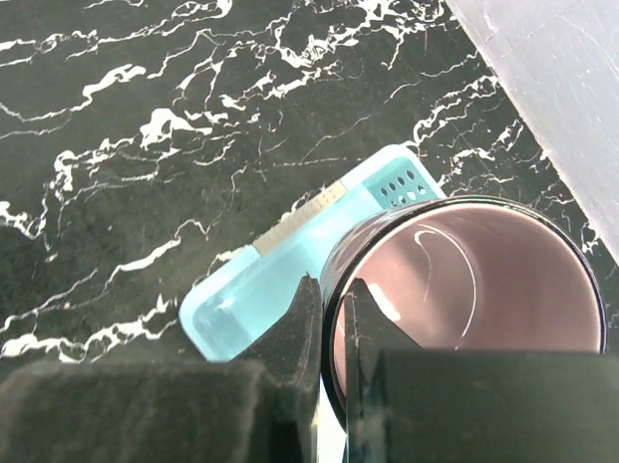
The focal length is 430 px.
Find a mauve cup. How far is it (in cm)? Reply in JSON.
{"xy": [474, 273], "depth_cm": 18.0}
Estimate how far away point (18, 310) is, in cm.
30.5
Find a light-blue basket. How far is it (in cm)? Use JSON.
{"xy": [237, 303], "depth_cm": 35.4}
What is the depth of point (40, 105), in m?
0.33
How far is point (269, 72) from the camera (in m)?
0.40
